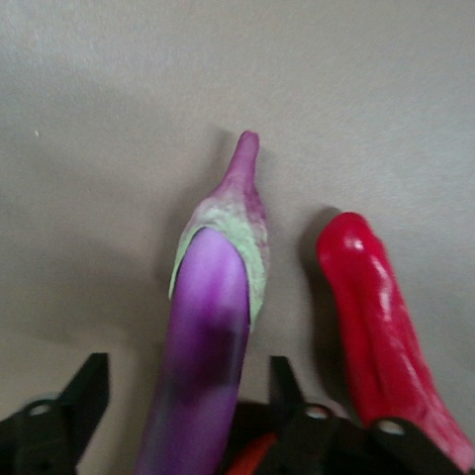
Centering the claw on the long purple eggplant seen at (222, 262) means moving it one inch right and two inches up.
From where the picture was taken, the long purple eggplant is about six inches away.
